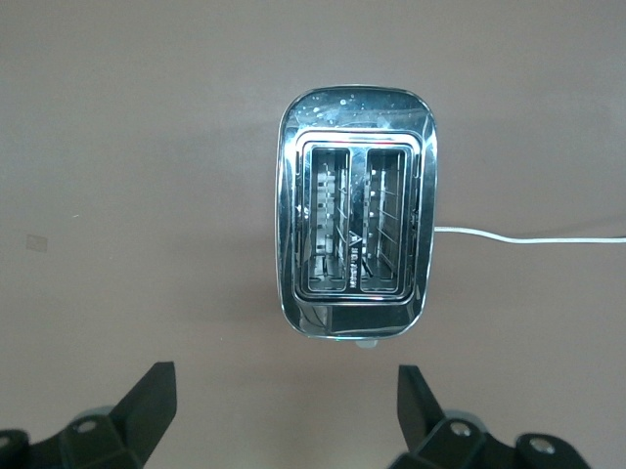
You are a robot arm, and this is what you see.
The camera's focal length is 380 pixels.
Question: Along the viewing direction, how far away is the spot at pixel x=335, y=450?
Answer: approx. 614 mm

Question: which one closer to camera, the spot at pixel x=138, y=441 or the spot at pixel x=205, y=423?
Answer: the spot at pixel x=138, y=441

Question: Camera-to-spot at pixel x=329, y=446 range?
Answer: approx. 613 mm

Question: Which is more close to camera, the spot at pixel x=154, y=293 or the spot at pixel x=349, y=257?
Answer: the spot at pixel x=349, y=257

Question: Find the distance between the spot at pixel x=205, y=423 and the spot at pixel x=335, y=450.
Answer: approx. 214 mm

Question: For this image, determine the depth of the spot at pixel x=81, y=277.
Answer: approx. 560 mm

